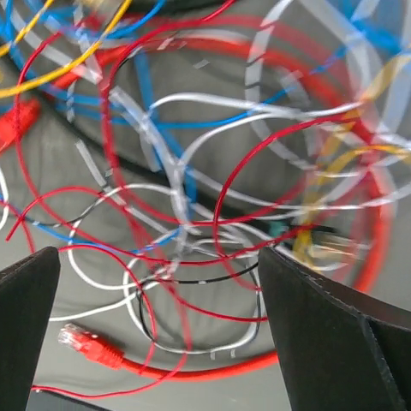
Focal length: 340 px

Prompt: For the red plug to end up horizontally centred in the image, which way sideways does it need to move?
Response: Right.

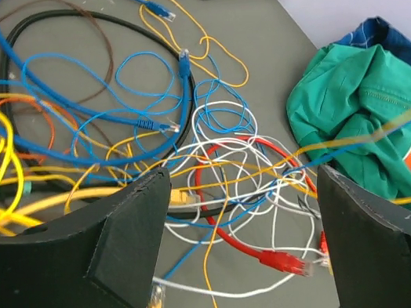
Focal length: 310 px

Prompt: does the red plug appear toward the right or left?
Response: Right.

